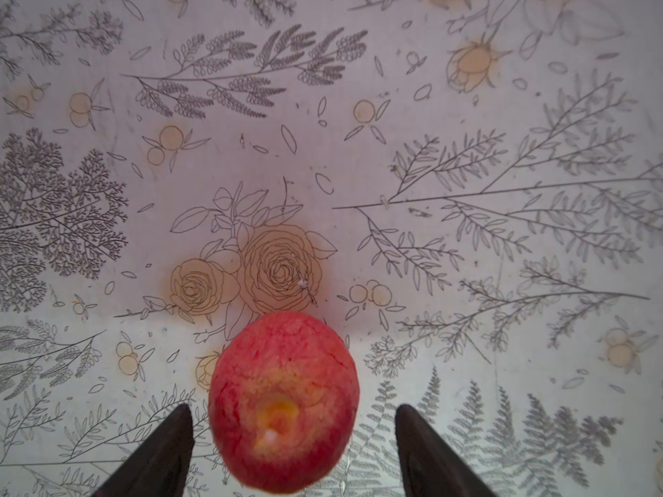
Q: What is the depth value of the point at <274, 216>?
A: 12.8 centimeters
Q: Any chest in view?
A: no
